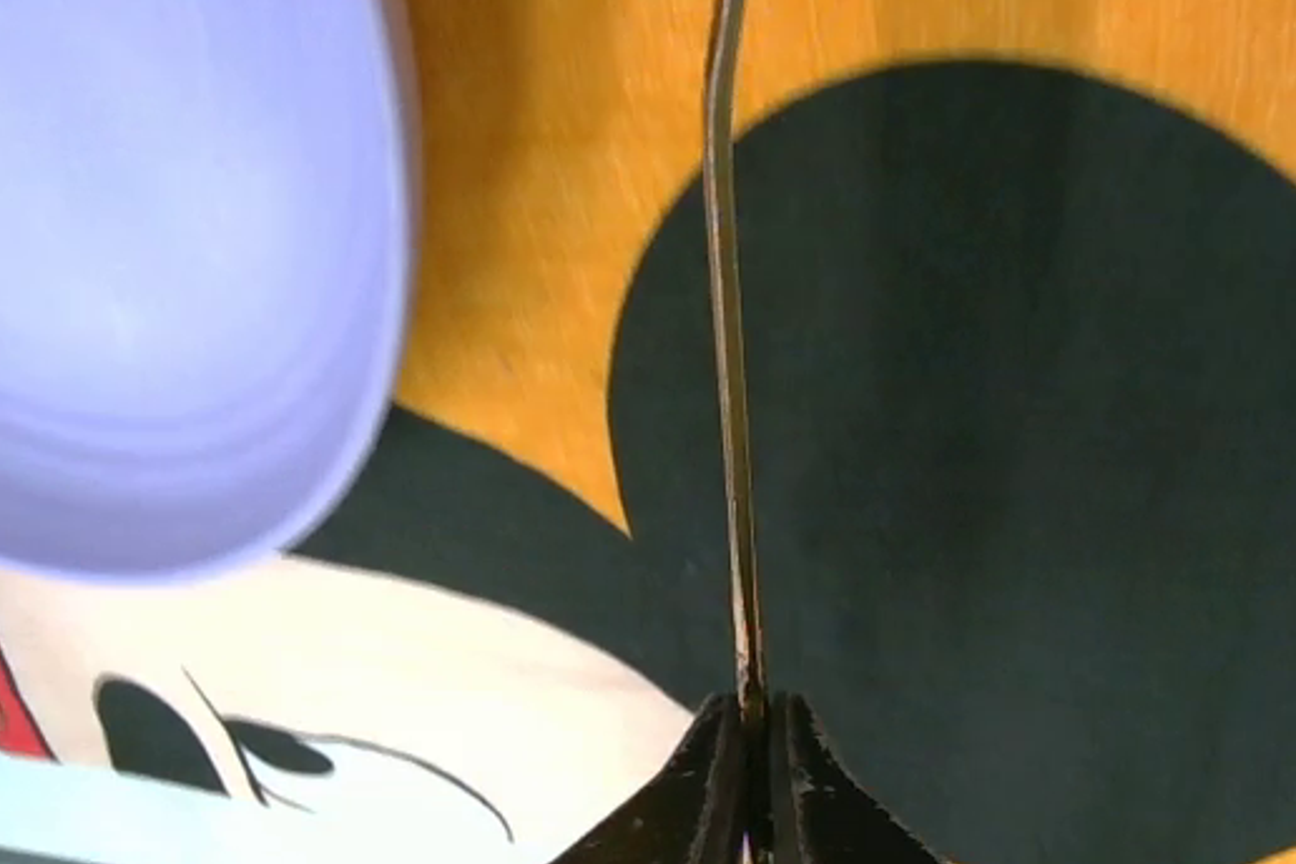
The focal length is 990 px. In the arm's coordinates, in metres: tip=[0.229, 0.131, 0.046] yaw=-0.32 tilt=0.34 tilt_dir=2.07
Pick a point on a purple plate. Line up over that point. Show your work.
Purple plate: pixel (199, 129)
Going straight down, the gripper lands at: (808, 584)
Error right in the picture ≈ -0.092 m
Error up in the picture ≈ 0.072 m
Picture right, in the arm's axes = (cos(yaw), sin(yaw)) = (cos(-0.32), sin(-0.32)) = (0.949, -0.315)
Picture up, in the arm's axes = (-sin(yaw), cos(yaw)) = (0.315, 0.949)
Move = error right × picture right + error up × picture up = -0.092 × (0.949, -0.315) + 0.072 × (0.315, 0.949) = (-0.065, 0.097) m
Goal = tip + move = (0.229, 0.131) + (-0.065, 0.097) = (0.164, 0.228) m
Length of the move = √((-0.065)² + 0.097²) = 0.117 m
Lined up before the move (within 0.02 m)? 0.117 ≥ 0.02, so no
